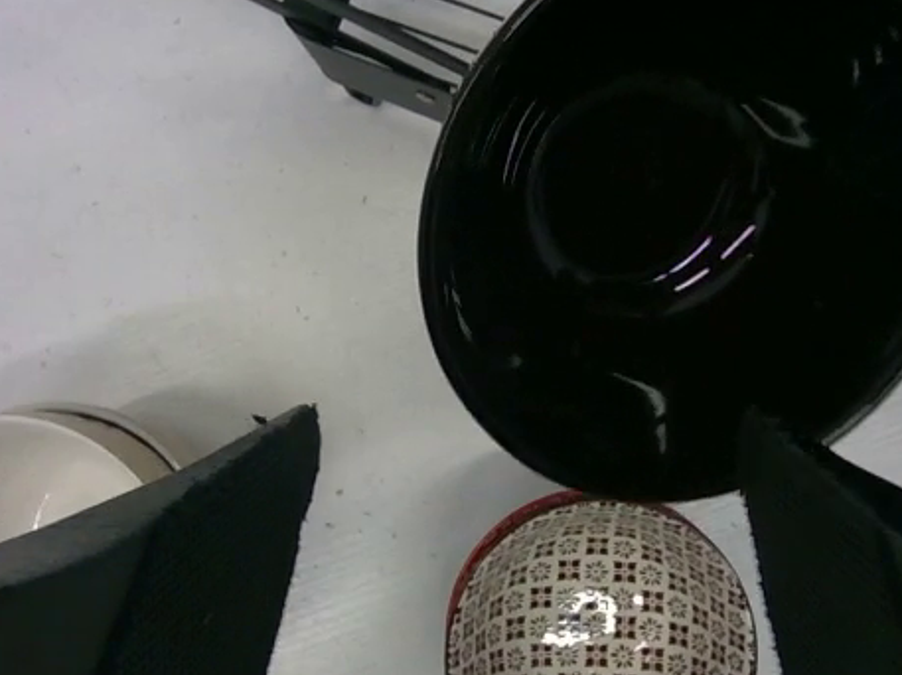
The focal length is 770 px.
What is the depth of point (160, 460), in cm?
28.0
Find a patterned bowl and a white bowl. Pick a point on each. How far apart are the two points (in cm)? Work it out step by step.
Patterned bowl: pixel (601, 640), depth ≈ 26.9 cm
White bowl: pixel (0, 474), depth ≈ 29.9 cm
Offset across the image ≈ 24.0 cm
Depth offset = 29.9 - 26.9 = 3.0 cm
Straight-line distance = sqrt(offset across the image^2 + depth offset^2) = sqrt(24.0^2 + 3.0^2) = 24.2 cm
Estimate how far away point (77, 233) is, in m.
0.345
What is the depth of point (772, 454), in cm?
12.7
